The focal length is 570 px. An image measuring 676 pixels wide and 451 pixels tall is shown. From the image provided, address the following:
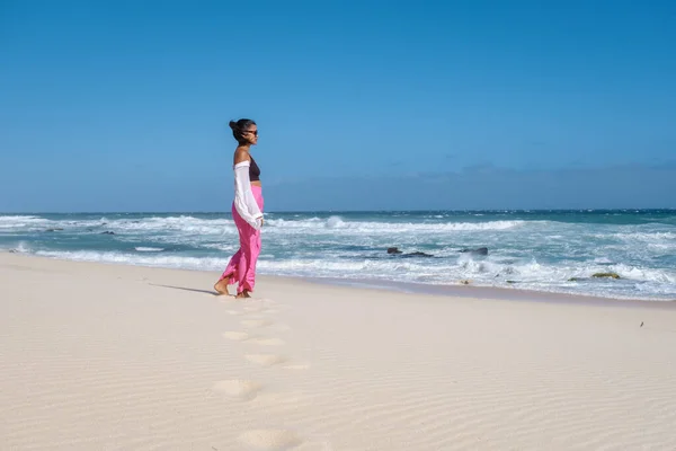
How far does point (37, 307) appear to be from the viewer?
549cm

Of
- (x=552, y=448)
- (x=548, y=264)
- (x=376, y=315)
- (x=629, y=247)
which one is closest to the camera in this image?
(x=552, y=448)

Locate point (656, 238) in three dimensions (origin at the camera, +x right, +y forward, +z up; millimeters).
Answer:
(14932, 26844, -608)

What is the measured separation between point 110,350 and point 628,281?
12.1 m

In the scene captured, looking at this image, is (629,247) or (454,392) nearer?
(454,392)

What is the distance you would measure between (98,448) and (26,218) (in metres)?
86.1

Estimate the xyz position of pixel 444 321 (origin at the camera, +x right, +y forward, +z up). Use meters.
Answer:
(1.19, 6.37, -1.07)

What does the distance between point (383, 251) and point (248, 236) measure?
15491 millimetres

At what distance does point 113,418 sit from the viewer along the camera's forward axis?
269 cm

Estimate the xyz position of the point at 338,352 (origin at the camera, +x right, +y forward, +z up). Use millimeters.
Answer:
(4, 4344, -962)

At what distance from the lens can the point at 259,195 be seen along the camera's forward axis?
22.6ft

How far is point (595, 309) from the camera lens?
8562mm

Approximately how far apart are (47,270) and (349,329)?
8.88 metres

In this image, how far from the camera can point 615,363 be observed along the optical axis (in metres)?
4.60

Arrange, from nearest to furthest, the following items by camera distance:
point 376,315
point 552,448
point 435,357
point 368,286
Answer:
point 552,448
point 435,357
point 376,315
point 368,286

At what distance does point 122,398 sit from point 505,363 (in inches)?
109

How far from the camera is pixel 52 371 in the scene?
334 centimetres

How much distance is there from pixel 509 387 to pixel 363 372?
939mm

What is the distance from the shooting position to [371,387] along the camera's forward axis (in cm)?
343

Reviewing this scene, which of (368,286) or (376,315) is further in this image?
(368,286)

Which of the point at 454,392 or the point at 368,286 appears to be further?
the point at 368,286

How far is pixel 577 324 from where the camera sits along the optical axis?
6.90 m

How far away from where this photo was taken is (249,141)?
6.72m
